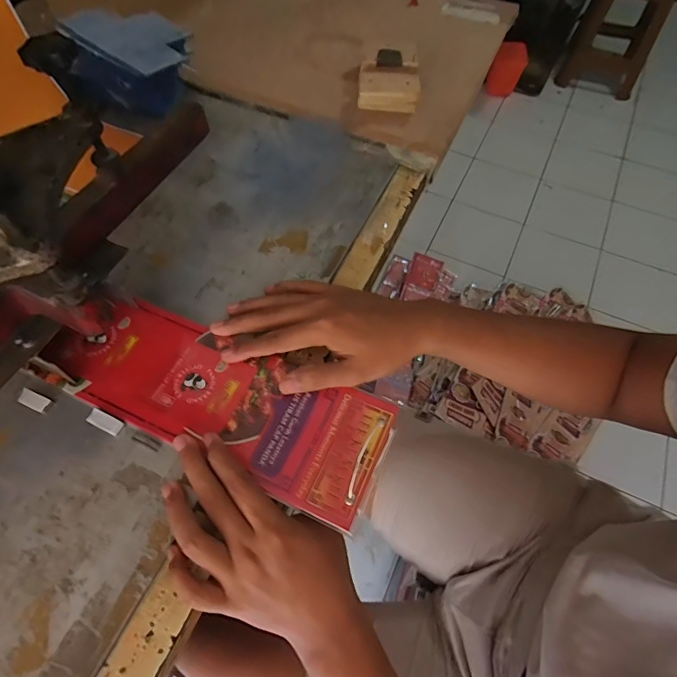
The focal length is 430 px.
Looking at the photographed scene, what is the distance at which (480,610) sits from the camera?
0.449m

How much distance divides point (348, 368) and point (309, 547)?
139mm

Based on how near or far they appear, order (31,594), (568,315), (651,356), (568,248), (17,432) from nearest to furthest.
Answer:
(31,594), (17,432), (651,356), (568,315), (568,248)

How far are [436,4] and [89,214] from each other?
2.349ft

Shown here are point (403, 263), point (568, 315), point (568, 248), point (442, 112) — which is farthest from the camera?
point (568, 248)

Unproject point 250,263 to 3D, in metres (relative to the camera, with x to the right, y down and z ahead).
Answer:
(-0.091, -0.078, 0.443)

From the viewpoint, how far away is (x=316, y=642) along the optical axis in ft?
1.006

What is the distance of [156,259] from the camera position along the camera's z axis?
0.444 meters

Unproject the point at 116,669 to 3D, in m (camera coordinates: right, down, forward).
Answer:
(-0.144, 0.215, 0.278)

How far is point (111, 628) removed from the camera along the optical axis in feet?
0.939

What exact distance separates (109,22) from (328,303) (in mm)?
504

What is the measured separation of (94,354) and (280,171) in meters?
0.289

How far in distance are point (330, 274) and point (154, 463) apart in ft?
0.786

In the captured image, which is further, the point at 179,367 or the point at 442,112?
the point at 442,112

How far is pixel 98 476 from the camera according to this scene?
1.100 ft

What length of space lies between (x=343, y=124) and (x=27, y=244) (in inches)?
17.09

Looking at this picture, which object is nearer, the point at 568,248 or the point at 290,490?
the point at 290,490

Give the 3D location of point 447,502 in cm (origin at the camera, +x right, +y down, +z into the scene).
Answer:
(12.6, 19.0, 49.4)

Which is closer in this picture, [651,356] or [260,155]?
[651,356]

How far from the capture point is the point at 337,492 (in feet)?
1.070

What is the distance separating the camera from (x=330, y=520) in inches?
12.44

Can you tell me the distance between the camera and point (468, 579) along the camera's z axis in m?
0.478

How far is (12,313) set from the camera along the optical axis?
0.335m
